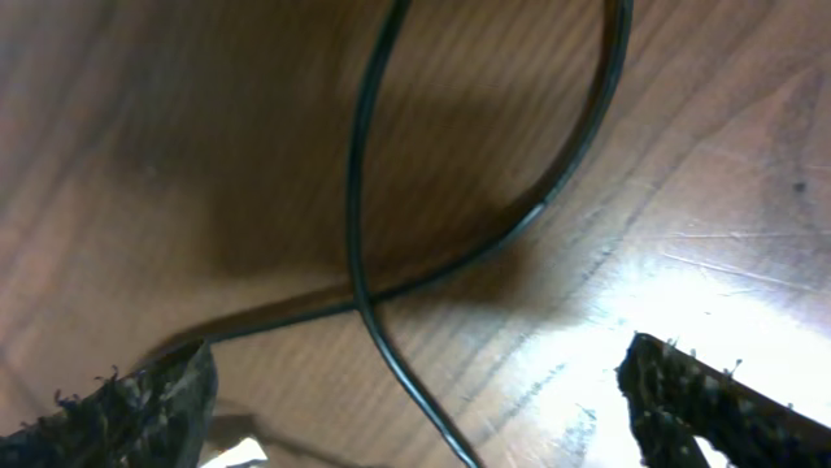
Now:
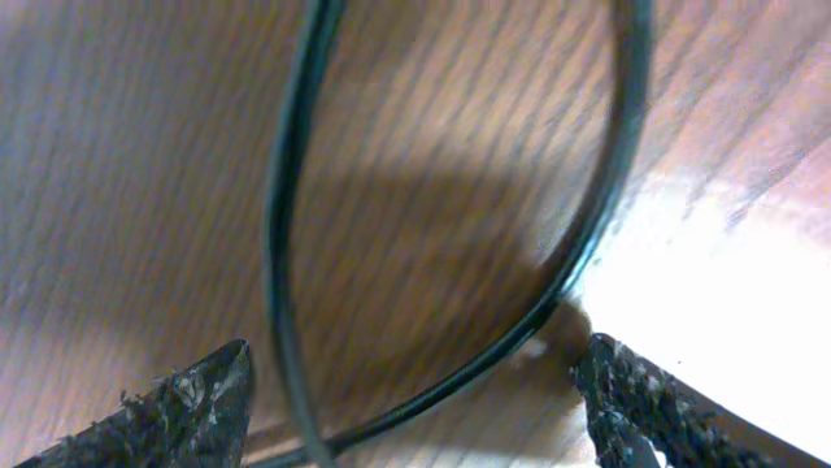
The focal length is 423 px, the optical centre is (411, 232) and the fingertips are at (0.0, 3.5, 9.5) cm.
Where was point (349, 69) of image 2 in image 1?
[412, 29]
